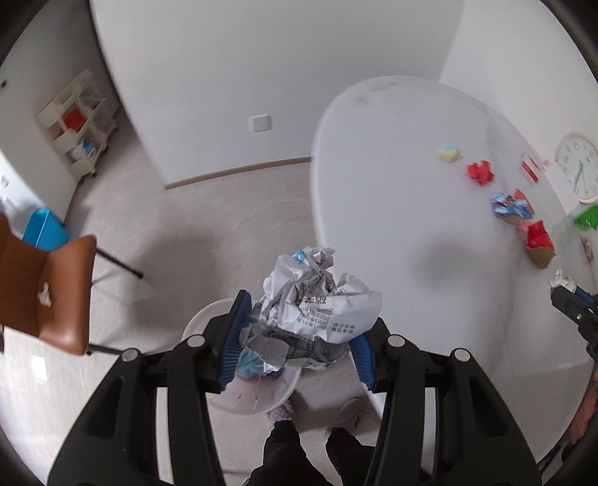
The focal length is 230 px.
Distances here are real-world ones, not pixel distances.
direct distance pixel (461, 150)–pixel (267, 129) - 96 centimeters
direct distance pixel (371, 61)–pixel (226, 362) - 122 centimeters
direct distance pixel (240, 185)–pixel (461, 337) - 126 centimeters
